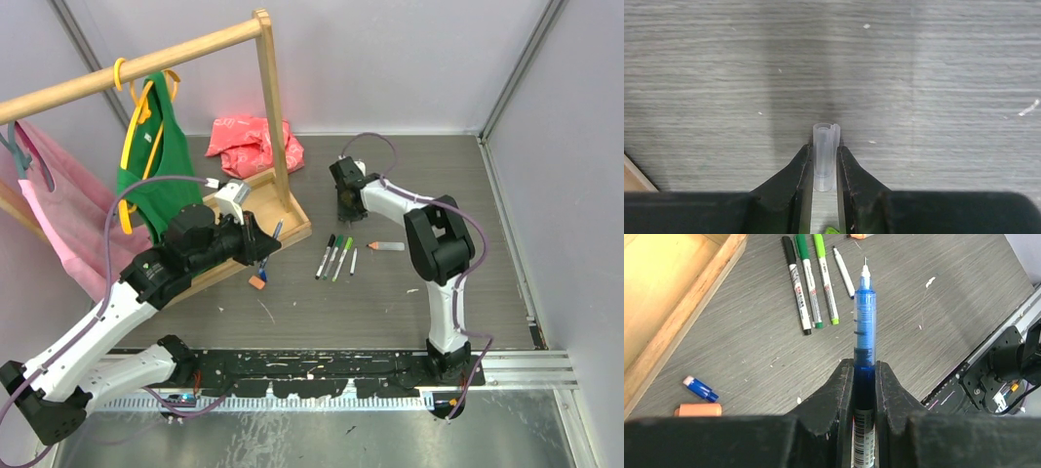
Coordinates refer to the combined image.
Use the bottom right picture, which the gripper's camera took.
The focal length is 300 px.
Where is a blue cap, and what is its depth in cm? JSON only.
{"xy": [701, 389], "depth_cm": 32.6}
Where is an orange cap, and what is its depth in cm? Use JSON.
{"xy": [698, 409], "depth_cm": 31.6}
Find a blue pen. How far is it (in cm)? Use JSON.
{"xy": [864, 308], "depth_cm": 12.4}
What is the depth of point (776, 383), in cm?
37.6
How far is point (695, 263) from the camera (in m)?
0.354
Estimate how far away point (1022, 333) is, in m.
0.633
